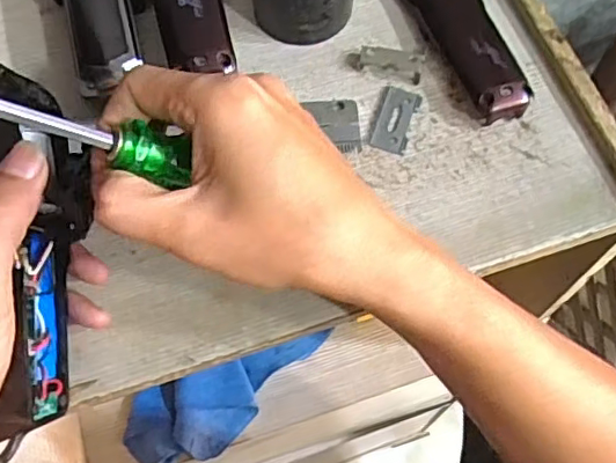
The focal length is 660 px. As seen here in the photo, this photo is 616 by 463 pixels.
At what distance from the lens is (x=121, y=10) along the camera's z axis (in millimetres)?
357

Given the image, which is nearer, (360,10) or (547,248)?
(547,248)

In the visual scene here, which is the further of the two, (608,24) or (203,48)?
(608,24)

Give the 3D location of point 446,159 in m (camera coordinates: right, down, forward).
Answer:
(0.074, -0.039, 0.354)

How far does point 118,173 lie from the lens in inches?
10.27

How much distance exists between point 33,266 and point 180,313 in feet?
0.236

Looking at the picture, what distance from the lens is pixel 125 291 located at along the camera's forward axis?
0.330 m

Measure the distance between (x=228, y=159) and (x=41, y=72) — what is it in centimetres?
19.5

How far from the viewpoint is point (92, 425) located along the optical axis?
0.566 meters

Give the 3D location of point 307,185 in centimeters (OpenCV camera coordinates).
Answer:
(0.0, -1.7, 25.2)

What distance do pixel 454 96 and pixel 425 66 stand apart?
0.024 m

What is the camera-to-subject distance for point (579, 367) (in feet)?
0.968

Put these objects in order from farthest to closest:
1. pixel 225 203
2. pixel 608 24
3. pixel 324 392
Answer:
pixel 608 24 > pixel 324 392 > pixel 225 203

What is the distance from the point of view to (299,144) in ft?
0.837

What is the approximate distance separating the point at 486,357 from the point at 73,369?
0.192m

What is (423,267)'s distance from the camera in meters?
0.265

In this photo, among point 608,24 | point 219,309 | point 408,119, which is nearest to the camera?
point 219,309

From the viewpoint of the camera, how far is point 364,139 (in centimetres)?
35.9

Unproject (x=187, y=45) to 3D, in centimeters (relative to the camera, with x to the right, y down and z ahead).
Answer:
(-6.4, -9.8, 34.8)

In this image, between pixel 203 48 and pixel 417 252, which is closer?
pixel 417 252

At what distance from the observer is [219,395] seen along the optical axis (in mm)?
566

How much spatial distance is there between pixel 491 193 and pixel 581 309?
760 millimetres

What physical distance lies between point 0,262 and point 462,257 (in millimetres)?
213
